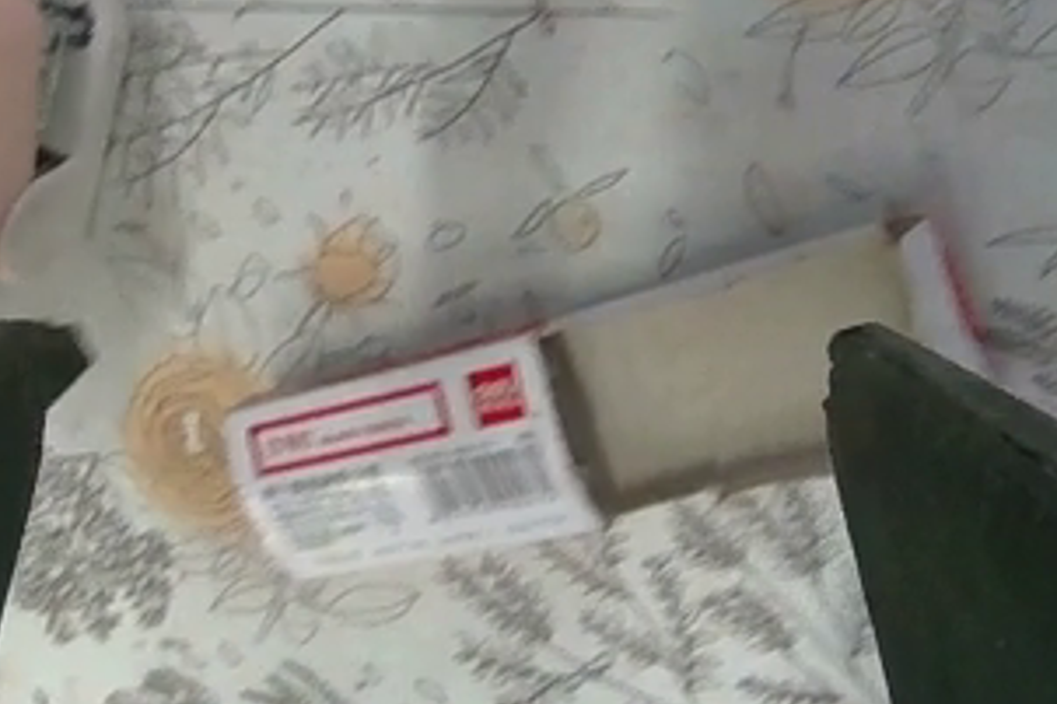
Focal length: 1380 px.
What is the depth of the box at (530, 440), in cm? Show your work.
Physical size ≈ 13.6 cm
Endpoints: (253, 521), (969, 312)
Size in pixels = sqrt((969 - 253)^2 + (521 - 312)^2) = 746 px
Depth = focal length * physical size / size in pixels = 1380 * 13.6 / 746 = 25.2 cm
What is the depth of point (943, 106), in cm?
22.2
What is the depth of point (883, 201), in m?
0.228
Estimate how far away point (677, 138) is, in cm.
24.0
